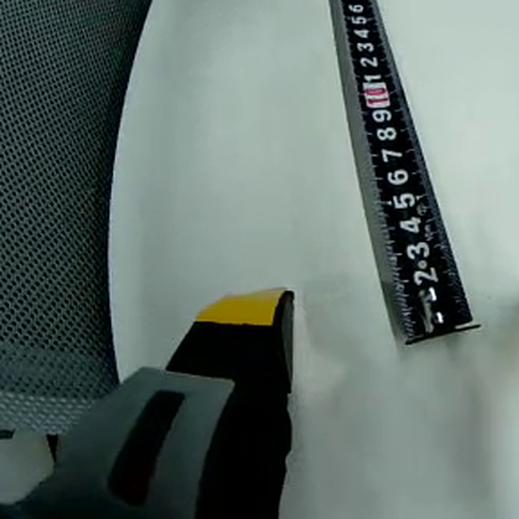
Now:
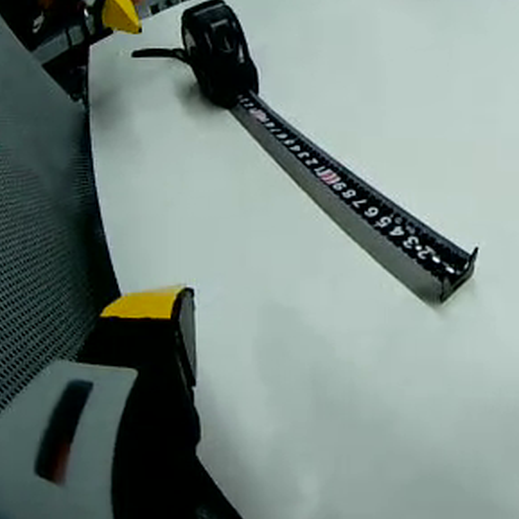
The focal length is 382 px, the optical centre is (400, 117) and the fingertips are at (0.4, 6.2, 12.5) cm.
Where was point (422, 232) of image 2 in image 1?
[439, 246]
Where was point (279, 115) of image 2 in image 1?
out of view
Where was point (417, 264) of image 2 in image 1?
[402, 290]
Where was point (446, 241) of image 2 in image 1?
[456, 278]
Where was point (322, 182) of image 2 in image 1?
[362, 101]
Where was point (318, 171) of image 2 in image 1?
[369, 81]
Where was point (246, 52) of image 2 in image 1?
out of view
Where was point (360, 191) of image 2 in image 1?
[402, 137]
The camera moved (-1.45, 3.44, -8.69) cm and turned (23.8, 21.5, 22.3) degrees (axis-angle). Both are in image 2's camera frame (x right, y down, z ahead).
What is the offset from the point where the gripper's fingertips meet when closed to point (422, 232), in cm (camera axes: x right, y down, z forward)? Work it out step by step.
Match in image 1: (439, 246)
Lens distortion: small
With the camera's turn undone = (439, 246) rotated by (-23.8, -21.5, -22.3) degrees = (383, 462)
Disparity in y = 462 - 232 = 230 px
Pixels from centre = 462 - 117 = 345 px
Depth = (focal length * move down - pixels from centre * move ahead) / disparity = (382 * 3.44 - 345 * (-8.69)) / 230 = (1314.08 - (-2998.05)) / 230 = 4312.13 / 230 = 18.7 cm
Right of the camera ~ 1.1 cm
Down from the camera ~ 5.8 cm
Offset = (right, down, depth) - fingertips = (1.1, 5.8, 18.7) - (0.4, 6.2, 12.5) = (0.7, -0.4, 6.2) cm
Between the fingers? no
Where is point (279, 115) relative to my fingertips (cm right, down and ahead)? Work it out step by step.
Match in image 1: out of view, so can't triangulate
Depth ~ 28.7 cm
Right of the camera ~ -9.5 cm
Down from the camera ~ -0.1 cm
Offset = (right, down, depth) - fingertips = (-9.5, -0.1, 28.7) - (0.4, 6.2, 12.5) = (-9.9, -6.3, 16.2) cm
Between the fingers? no
